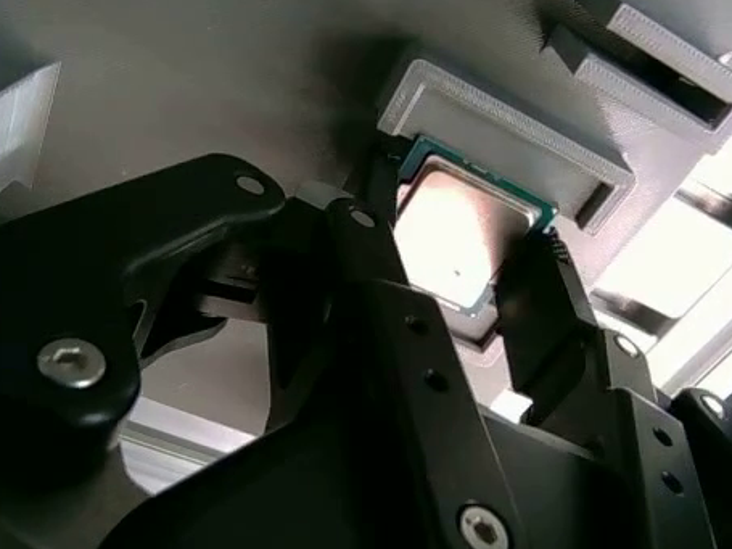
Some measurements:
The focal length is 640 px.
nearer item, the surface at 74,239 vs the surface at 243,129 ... The surface at 74,239.
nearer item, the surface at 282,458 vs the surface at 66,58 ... The surface at 282,458.
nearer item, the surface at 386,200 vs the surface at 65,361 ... The surface at 65,361.
